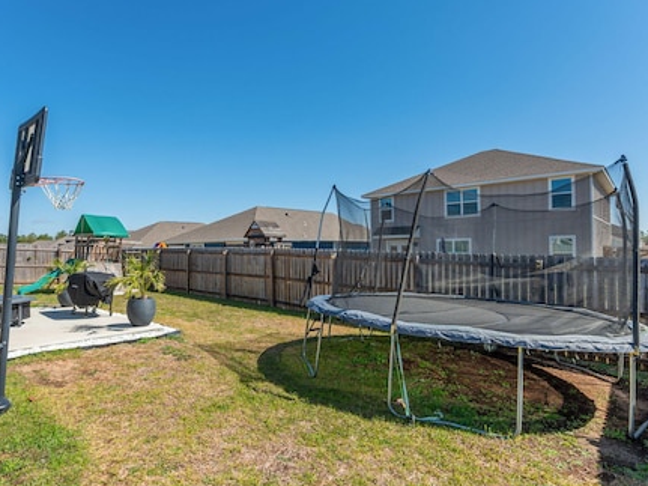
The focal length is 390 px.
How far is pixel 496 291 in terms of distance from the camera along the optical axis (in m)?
6.51

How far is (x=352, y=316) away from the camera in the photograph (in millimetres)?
4183

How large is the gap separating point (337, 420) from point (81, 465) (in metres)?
1.90

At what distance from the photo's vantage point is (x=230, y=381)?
165 inches

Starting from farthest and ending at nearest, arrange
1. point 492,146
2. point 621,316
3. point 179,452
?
1. point 492,146
2. point 621,316
3. point 179,452

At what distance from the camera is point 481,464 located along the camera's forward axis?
2734 mm

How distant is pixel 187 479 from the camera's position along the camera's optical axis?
231 centimetres

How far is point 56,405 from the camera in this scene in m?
3.31

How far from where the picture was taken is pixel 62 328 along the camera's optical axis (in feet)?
20.5

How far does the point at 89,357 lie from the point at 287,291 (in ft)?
17.7

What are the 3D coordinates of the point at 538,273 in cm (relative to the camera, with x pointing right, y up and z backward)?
(307, -44, -600)

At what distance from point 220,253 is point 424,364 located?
26.0 ft

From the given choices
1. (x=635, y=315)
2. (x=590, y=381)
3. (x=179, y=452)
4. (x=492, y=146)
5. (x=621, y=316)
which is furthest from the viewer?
(x=492, y=146)

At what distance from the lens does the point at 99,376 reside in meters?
4.13

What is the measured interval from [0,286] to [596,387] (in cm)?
1668

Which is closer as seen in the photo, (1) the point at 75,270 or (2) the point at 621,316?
(2) the point at 621,316

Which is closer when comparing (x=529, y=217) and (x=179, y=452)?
(x=179, y=452)

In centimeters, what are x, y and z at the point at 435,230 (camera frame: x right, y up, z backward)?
(171, 18, -643)

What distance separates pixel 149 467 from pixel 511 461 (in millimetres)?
2443

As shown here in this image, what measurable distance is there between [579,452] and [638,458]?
354mm

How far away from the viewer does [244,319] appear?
8173 millimetres

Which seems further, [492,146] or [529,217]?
[492,146]

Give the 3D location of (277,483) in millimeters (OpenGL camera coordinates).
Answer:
(-293, -1453, -2327)
